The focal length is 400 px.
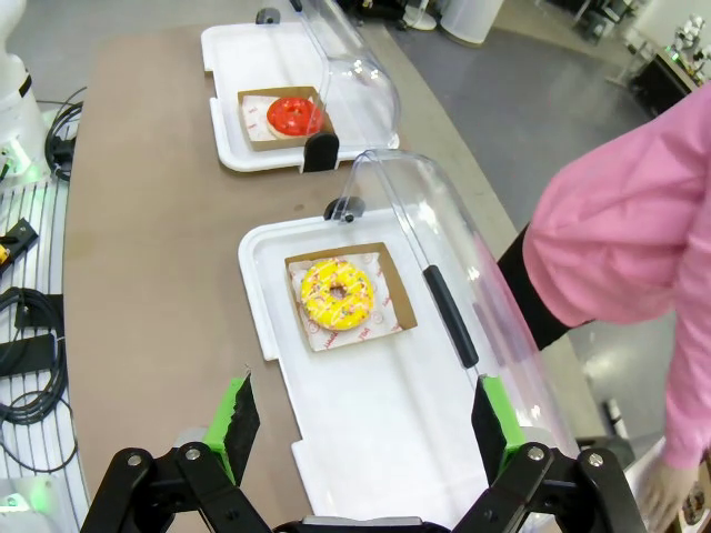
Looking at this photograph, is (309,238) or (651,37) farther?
(651,37)

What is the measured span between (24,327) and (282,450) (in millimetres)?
498

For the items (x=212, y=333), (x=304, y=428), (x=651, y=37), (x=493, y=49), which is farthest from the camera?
(x=651, y=37)

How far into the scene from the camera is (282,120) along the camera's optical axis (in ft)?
2.03

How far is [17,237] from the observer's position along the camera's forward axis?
22.44 inches

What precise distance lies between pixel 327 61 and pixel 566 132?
2.82 m

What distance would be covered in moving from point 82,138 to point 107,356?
0.40 meters

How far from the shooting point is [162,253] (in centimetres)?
50.1

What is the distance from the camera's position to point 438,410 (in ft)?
1.60

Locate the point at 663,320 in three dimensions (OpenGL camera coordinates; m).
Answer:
(1.961, -0.278, -2.020)

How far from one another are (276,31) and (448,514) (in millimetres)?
964

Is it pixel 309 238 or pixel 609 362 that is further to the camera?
pixel 609 362

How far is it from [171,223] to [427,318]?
15.05 inches

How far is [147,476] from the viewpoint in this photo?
8.1 cm

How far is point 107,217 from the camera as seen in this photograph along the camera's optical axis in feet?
1.65

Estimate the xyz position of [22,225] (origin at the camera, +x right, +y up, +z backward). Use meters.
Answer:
(-0.647, 0.099, -0.582)

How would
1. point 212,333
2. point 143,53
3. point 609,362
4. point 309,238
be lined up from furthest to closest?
1. point 609,362
2. point 143,53
3. point 309,238
4. point 212,333

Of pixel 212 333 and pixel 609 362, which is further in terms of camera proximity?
pixel 609 362

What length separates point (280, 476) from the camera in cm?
41.1

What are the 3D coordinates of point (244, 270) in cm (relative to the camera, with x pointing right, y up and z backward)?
(-13.9, 0.8, -49.1)

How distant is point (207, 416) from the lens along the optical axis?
42.3cm

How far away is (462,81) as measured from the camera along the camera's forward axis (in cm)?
256.6

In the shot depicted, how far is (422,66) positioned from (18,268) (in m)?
2.69
